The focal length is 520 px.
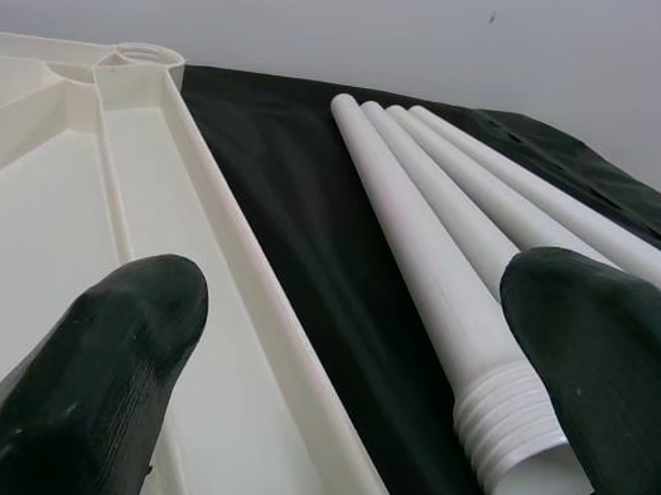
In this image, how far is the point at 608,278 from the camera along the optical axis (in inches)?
3.02

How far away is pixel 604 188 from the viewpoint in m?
0.54

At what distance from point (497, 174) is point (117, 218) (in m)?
0.28

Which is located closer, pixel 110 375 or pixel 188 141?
pixel 110 375

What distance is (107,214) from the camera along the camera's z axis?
255 millimetres

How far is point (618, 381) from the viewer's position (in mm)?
70

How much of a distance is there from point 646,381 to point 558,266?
0.082 ft

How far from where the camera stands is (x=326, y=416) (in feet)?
0.55

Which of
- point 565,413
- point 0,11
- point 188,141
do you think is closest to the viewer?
point 565,413

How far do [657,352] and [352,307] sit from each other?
186 millimetres

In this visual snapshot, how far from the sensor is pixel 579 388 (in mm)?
79

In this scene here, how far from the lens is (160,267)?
0.291 feet

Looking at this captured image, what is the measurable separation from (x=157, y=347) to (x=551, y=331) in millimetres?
63

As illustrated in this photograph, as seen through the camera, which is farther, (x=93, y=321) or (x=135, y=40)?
(x=135, y=40)

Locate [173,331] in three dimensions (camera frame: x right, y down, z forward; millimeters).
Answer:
(-25, 13, 81)

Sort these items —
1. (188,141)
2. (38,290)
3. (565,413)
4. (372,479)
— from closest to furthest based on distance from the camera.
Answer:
1. (565,413)
2. (372,479)
3. (38,290)
4. (188,141)

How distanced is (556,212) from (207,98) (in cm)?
30.0

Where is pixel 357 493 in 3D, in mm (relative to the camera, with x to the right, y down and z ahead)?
(8, 69, 146)

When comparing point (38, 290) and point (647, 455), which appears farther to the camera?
point (38, 290)

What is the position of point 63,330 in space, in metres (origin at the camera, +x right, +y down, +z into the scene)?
(-0.035, 0.011, 0.067)

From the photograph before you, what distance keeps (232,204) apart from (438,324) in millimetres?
115

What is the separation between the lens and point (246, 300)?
0.702 feet

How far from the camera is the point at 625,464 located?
70 mm
